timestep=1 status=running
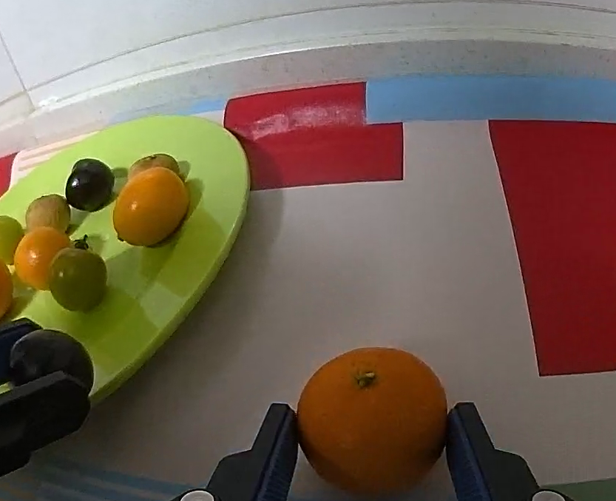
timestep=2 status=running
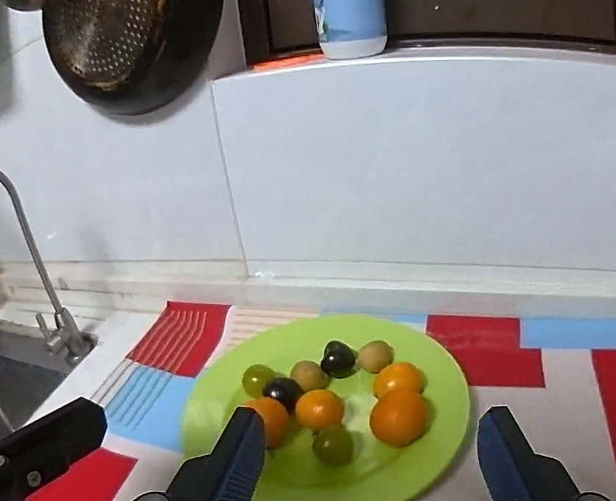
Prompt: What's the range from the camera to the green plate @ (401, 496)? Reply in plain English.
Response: Around 24 centimeters.

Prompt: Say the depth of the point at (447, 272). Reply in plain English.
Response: 40 centimeters from the camera.

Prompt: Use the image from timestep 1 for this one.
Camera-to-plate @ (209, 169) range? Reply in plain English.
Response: About 22 centimeters from the camera.

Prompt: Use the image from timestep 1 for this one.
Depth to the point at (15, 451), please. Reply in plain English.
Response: Roughly 9 centimeters.

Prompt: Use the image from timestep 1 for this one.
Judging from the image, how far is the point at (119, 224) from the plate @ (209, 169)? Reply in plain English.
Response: Somewhere around 5 centimeters.

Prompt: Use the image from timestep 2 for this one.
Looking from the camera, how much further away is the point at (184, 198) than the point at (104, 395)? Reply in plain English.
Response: About 8 centimeters further away.

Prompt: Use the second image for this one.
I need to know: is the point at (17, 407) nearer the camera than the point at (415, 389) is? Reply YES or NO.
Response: NO

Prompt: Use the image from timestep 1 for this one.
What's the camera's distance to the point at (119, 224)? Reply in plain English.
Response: The camera is 20 centimeters from the point at (119, 224).

